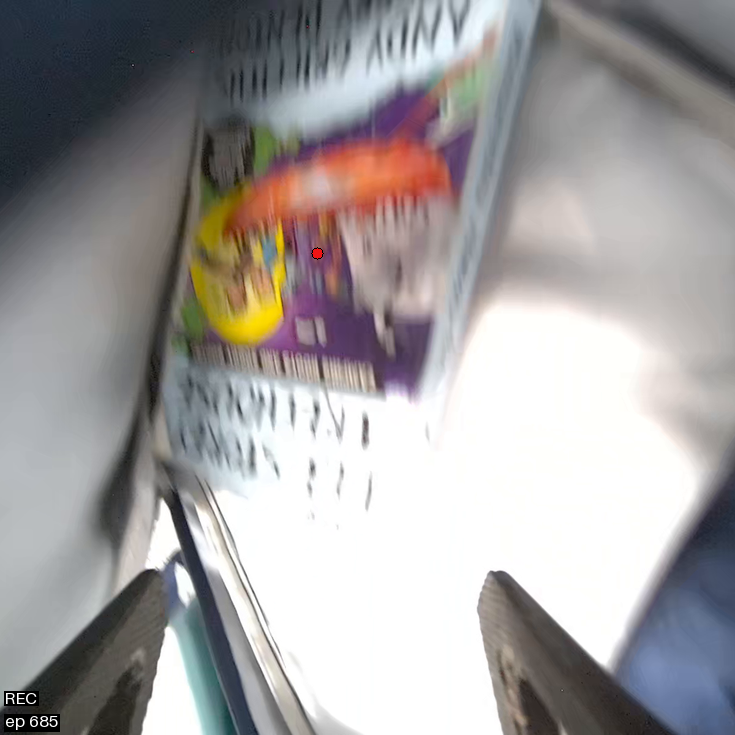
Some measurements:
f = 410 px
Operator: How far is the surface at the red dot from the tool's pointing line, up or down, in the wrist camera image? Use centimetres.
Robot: 4.8 centimeters up
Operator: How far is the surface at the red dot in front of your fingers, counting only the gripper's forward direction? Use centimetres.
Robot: 10.3 centimeters
